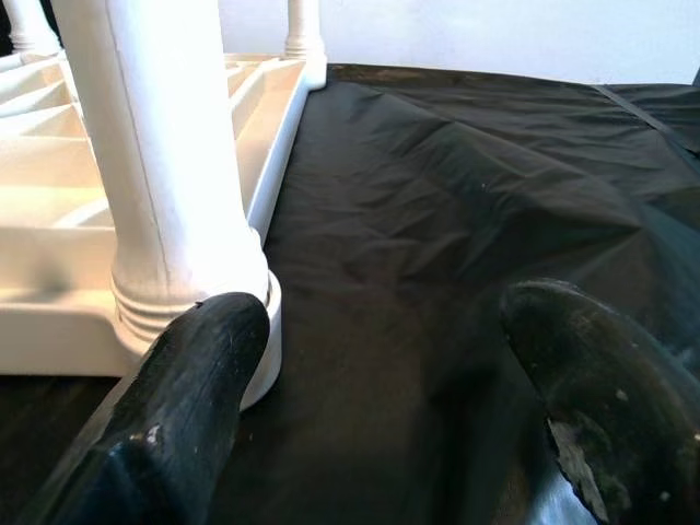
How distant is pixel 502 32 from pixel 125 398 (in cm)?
73.8

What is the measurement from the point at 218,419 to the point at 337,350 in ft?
0.323

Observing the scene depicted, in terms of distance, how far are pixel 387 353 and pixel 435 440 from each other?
3.9 cm

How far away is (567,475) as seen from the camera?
7.8 cm

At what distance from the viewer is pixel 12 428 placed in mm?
132

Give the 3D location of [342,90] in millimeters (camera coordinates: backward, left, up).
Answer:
(-552, 13, 206)

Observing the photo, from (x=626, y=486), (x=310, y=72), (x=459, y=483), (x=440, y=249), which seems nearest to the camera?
(x=626, y=486)

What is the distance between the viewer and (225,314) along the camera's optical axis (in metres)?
0.084

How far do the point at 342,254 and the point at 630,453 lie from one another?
17.9 centimetres

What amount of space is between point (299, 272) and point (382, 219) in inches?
2.92

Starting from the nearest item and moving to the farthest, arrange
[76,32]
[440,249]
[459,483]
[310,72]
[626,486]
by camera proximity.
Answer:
[626,486], [76,32], [459,483], [440,249], [310,72]

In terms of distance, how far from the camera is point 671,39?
2.144 ft

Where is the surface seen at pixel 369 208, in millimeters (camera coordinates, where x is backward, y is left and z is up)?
(-280, -10, 29)

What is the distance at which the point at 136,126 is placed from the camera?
3.83 inches

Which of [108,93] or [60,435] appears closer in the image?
[108,93]

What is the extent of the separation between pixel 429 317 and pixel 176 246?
0.112m

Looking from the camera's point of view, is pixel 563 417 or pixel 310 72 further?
pixel 310 72

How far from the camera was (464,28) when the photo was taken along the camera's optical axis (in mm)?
658

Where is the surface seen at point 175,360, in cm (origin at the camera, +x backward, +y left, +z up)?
(-6.8, 2.8, -1.7)

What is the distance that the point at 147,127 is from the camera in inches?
3.85

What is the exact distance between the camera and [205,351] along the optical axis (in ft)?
0.235

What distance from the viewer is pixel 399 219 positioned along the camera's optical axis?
0.869 feet

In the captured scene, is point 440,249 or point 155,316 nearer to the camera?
point 155,316
